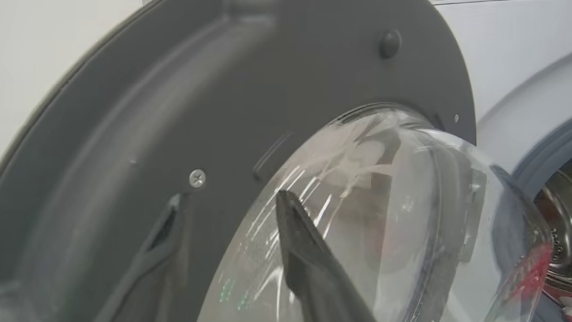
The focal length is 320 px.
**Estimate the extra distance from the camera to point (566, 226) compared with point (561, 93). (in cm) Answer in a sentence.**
Taking point (561, 93) as the reference, point (566, 226) is farther away by 6.7 cm.

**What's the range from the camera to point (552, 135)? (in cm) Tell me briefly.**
By my estimate, point (552, 135) is 38.4 cm from the camera.

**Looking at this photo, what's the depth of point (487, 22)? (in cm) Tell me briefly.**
The camera sees point (487, 22) at a depth of 37.9 cm.

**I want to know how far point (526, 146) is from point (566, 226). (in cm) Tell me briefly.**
Straight-line distance, point (526, 146) to point (566, 226): 13.5 cm.

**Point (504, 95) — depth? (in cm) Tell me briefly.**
The range from the camera to point (504, 95) is 39.1 cm.

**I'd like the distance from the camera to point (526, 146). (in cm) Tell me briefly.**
Looking through the camera, point (526, 146) is about 39.9 cm away.

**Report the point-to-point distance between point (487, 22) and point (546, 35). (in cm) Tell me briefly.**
The 3D distance between point (487, 22) and point (546, 35) comes to 5.6 cm.

